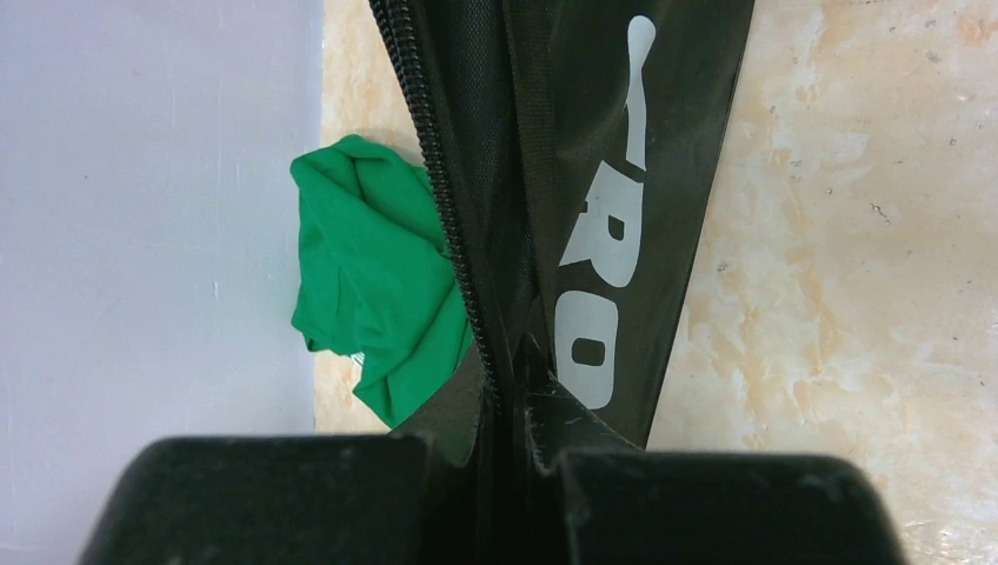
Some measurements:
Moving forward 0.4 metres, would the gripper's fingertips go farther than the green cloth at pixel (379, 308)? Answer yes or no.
Yes.

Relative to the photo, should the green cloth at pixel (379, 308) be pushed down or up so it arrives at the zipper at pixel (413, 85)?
Up.

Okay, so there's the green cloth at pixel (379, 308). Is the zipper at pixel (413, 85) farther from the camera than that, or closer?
Closer.

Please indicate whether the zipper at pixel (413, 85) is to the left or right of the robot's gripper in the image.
Left.

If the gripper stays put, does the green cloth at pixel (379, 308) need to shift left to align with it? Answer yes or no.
No.

